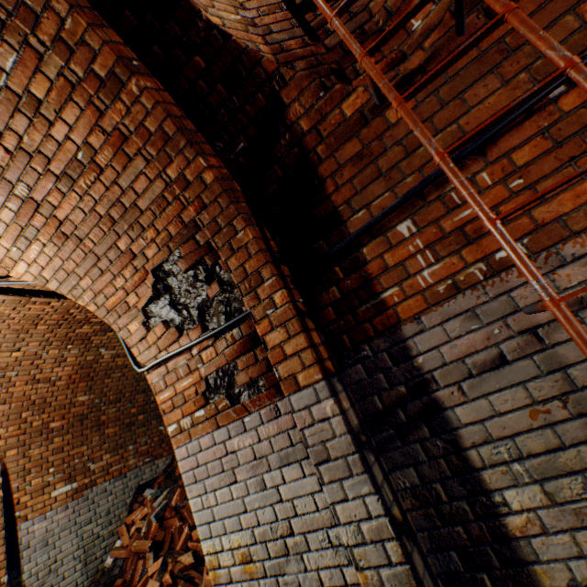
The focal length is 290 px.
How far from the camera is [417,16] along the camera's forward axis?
4.83 ft

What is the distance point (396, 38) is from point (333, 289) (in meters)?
1.36

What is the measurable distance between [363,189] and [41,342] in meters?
5.66

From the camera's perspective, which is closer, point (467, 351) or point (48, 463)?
point (467, 351)

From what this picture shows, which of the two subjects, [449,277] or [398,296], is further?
[398,296]

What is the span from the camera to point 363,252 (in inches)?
65.4

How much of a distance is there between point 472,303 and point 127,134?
2.30 metres

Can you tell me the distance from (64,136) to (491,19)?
99.6 inches

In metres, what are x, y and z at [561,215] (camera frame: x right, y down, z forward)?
(1.15, -0.34, 1.26)

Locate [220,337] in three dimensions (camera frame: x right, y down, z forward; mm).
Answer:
(-529, 323, 2131)

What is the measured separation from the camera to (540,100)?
49.6 inches

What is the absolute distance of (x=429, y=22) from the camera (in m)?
1.44

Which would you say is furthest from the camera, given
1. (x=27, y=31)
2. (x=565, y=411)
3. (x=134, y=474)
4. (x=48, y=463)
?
(x=134, y=474)

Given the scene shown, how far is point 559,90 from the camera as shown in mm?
1270

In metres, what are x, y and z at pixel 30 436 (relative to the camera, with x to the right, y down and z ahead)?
(-4.46, 2.42, 4.98)

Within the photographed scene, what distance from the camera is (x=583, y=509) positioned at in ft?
3.80

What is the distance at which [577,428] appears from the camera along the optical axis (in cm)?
119

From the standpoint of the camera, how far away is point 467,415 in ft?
4.52

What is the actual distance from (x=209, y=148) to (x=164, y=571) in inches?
208

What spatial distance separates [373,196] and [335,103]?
56 centimetres

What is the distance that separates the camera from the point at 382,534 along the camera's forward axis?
4.33 feet

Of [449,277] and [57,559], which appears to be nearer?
[449,277]

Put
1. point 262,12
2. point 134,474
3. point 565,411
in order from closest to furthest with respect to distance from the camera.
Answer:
point 565,411 < point 262,12 < point 134,474
